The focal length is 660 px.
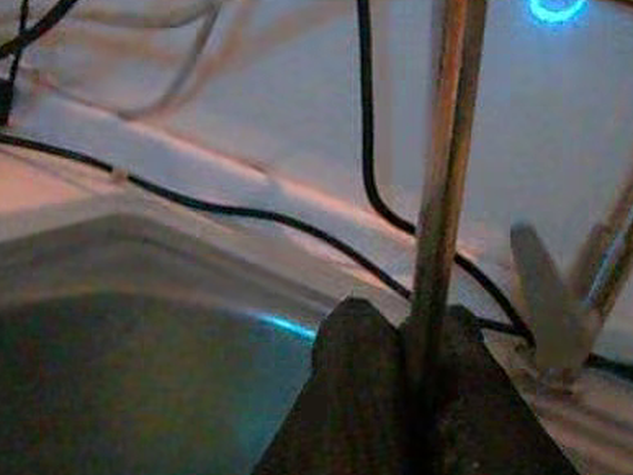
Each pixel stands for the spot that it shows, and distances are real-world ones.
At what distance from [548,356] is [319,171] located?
0.612 ft

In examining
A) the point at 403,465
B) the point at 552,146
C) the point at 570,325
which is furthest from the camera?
the point at 552,146

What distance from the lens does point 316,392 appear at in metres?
0.07

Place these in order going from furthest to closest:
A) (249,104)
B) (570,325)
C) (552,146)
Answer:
1. (249,104)
2. (552,146)
3. (570,325)

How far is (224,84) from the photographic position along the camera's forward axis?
17.11 inches

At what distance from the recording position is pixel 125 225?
0.39 meters

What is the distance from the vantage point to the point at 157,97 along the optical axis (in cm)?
45.4

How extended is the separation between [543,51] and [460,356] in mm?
324

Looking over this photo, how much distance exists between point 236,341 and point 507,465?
11.58 inches

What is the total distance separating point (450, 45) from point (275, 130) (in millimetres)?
374

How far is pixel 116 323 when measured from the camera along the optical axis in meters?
0.33

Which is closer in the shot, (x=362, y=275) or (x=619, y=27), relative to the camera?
(x=619, y=27)

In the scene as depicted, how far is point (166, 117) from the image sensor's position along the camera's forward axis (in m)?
0.46

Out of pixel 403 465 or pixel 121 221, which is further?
pixel 121 221

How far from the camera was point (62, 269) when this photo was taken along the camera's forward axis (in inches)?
13.09

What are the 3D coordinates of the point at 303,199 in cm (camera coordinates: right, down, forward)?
(-0.8, -2.4, 43.4)

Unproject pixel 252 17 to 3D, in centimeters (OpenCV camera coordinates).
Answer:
(-3.8, -13.2, 40.9)

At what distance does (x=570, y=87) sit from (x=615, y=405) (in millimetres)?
177

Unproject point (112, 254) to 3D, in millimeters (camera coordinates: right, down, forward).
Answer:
(-109, 10, 361)

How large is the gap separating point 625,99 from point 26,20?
38.0 centimetres

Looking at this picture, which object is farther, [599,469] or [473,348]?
[599,469]

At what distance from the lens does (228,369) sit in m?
0.35

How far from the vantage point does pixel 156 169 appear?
0.46m
